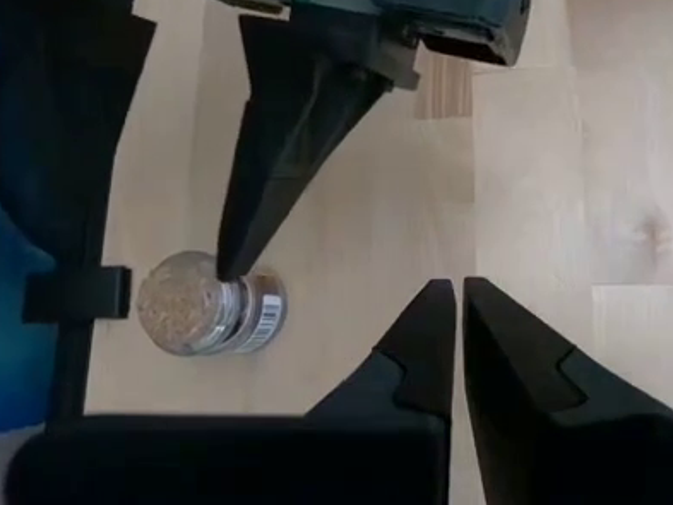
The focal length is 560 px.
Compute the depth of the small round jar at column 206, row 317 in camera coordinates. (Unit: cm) 20 centimetres
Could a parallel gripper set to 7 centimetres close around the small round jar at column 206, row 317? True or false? true
